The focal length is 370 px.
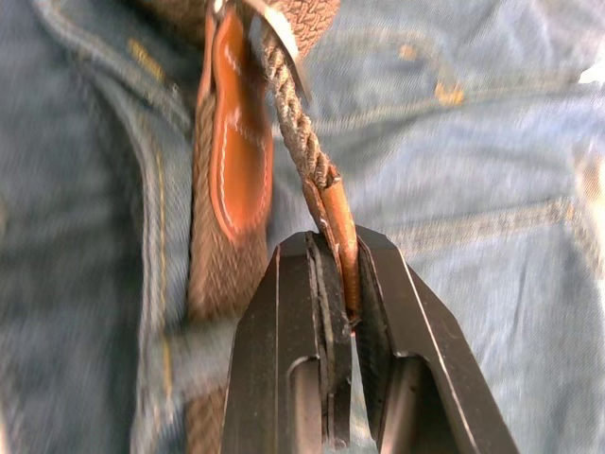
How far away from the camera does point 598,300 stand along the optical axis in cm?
21.3

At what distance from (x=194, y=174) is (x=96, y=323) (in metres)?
0.080

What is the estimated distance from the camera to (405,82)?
0.677ft

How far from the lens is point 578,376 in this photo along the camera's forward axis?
8.19 inches

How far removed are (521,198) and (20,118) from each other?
0.257 m

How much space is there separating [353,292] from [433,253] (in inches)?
5.07

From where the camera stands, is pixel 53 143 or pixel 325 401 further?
pixel 53 143

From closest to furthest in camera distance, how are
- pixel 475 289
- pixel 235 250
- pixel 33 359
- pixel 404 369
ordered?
pixel 404 369 → pixel 235 250 → pixel 33 359 → pixel 475 289

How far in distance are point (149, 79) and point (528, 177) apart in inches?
8.52

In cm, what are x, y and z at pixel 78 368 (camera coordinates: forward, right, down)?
(13.4, -8.1, 5.3)

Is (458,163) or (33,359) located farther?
(458,163)

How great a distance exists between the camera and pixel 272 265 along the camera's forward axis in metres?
0.073

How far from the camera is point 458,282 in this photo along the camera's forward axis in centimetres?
19.4

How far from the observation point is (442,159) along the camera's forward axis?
0.203 meters

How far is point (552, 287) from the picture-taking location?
0.710ft

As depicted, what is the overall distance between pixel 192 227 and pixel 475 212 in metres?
0.165

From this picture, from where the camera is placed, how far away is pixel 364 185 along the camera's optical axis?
0.181m

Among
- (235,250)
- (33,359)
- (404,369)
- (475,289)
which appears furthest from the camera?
(475,289)

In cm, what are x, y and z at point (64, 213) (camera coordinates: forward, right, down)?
(14.6, -9.4, -0.4)

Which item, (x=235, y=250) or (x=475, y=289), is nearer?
(x=235, y=250)

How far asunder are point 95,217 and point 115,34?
7.3 centimetres

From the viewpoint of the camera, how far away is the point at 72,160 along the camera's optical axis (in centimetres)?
15.2

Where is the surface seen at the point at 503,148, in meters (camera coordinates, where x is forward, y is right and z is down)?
(0.223, 0.123, -0.044)
